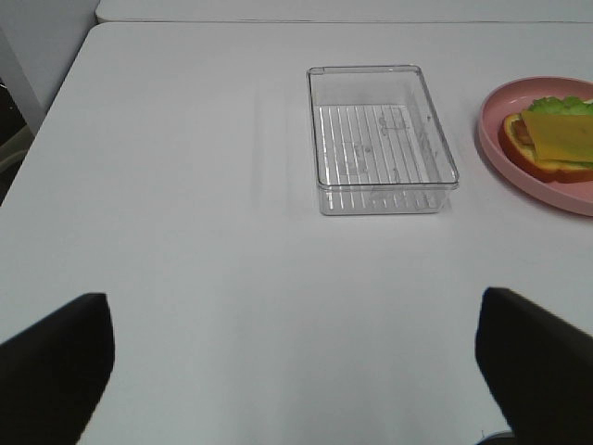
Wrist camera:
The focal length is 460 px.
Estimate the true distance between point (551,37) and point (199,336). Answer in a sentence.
The actual distance between point (551,37) and point (199,336) is close to 644 mm.
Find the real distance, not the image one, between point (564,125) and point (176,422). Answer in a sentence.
The estimated distance from point (176,422) to point (564,125) is 476 mm.
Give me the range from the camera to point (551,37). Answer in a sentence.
From where the picture was taken, point (551,37) is about 673 mm away.
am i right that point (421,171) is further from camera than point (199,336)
yes
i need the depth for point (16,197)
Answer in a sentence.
The depth of point (16,197) is 468 mm.
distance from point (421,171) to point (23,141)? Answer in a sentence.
From point (421,171) to point (23,141) it is 510 mm.
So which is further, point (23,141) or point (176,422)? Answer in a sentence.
Of point (23,141) and point (176,422), the camera is farther from point (23,141).
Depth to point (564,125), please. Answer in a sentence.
The distance from the camera to point (564,125) comes out to 497 mm.
